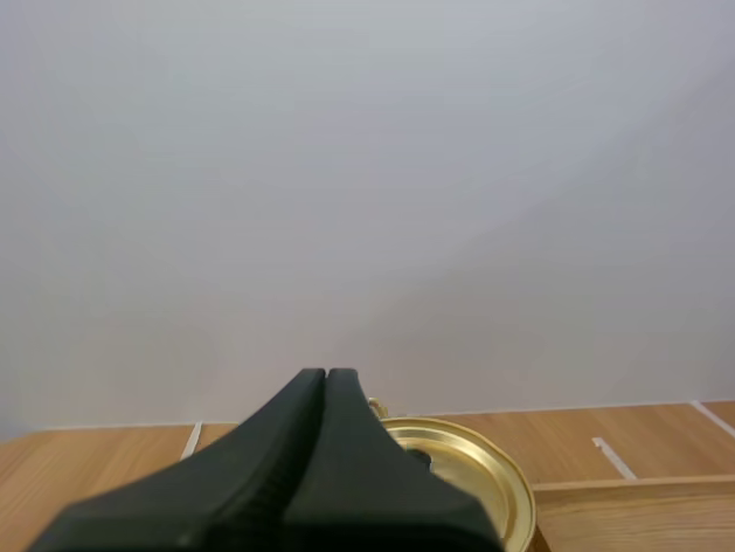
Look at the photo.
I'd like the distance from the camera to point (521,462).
approx. 465 mm
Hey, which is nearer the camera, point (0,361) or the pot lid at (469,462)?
the pot lid at (469,462)
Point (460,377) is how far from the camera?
approx. 536 mm
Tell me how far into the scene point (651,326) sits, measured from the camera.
approx. 532 mm
